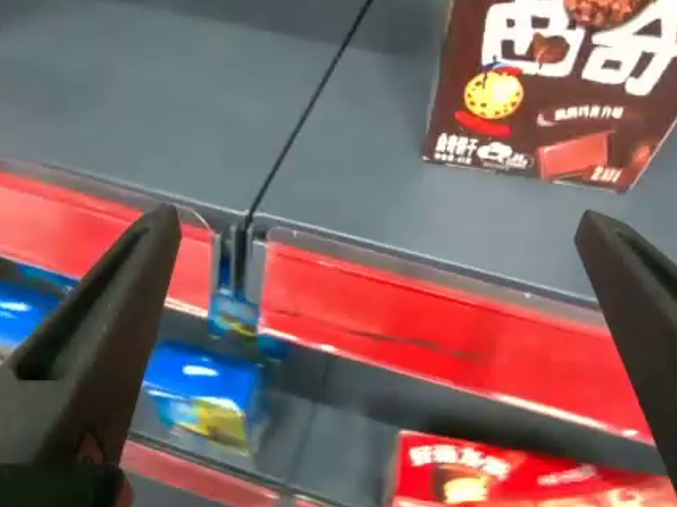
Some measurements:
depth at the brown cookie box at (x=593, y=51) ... 188 mm
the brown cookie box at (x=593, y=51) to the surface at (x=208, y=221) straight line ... 164 mm
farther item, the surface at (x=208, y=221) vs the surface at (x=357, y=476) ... the surface at (x=357, y=476)
